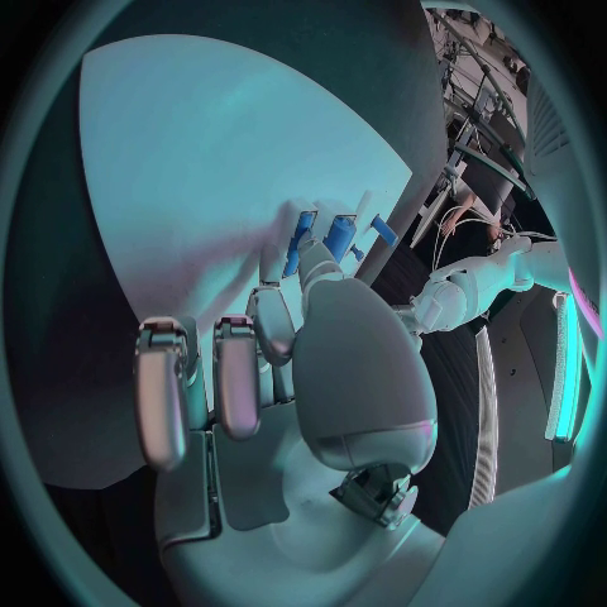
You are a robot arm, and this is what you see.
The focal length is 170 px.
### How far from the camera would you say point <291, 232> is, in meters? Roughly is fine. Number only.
0.12

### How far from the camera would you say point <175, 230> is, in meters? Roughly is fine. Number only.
0.07

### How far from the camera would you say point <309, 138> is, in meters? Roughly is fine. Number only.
0.09

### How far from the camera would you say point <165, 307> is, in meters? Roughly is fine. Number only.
0.09

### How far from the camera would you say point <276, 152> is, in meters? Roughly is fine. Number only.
0.08

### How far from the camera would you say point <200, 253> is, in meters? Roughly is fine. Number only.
0.09

